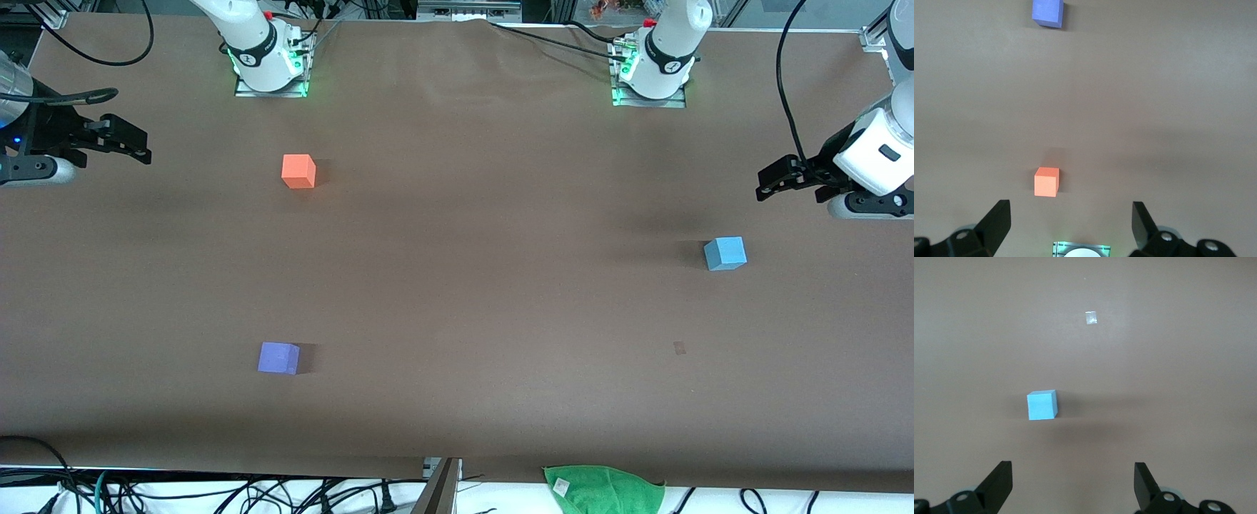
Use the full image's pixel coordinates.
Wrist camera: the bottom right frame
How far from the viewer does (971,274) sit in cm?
49.1

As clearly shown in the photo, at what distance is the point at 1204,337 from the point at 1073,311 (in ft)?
1.089

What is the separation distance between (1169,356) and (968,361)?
0.512 m

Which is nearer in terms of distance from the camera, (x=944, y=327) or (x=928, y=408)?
(x=944, y=327)

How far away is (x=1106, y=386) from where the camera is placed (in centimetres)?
53.8

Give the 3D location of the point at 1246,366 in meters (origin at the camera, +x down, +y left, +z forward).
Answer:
(-0.056, -0.408, 0.527)

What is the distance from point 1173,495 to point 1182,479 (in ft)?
1.866

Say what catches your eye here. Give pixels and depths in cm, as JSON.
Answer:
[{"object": "blue block", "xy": [1042, 405], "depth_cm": 48.6}]

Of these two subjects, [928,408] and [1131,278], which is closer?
[1131,278]

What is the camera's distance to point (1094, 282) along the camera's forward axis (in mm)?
493

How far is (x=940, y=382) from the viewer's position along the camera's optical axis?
538 mm

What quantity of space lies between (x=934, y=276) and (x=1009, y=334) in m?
0.220

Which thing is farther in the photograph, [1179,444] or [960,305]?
[1179,444]

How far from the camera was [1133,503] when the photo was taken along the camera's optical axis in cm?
59.8

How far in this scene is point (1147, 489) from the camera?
0.116 meters

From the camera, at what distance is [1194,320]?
508mm

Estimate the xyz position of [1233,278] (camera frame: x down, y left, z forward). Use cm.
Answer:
(-26.0, -34.9, 49.1)

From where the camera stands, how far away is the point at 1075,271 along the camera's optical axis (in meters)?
0.489
